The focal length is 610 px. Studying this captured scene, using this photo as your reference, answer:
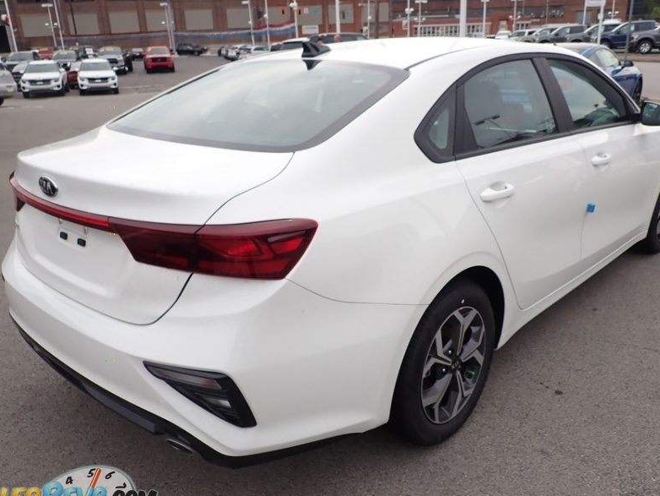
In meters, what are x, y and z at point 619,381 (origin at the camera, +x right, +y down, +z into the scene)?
(1.52, 0.70, 3.20)

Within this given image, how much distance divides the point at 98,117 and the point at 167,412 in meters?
15.5

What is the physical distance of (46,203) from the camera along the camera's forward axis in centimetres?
244

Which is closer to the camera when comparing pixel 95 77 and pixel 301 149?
pixel 301 149

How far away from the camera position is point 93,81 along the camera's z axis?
24447 mm

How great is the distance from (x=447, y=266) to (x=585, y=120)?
183 centimetres

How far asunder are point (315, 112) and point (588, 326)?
2.34 metres

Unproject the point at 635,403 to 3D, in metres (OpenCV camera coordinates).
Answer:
(1.50, 0.77, 3.00)

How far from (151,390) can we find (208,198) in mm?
673

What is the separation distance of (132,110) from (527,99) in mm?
2164

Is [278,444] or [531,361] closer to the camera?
[278,444]

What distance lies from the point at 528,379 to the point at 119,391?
2.11 metres

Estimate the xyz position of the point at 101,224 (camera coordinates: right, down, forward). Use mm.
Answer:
(-795, -83, 2148)

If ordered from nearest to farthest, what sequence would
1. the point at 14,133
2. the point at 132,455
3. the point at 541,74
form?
1. the point at 132,455
2. the point at 541,74
3. the point at 14,133

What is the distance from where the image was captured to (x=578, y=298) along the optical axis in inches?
166

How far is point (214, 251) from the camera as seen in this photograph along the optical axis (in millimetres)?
1947

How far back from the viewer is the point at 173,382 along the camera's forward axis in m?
2.02

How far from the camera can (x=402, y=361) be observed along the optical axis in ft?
7.77

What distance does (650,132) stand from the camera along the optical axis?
426 cm

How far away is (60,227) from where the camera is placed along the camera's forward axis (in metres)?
2.42

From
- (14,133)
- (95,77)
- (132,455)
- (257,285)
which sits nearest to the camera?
(257,285)

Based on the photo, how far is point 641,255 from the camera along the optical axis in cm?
498
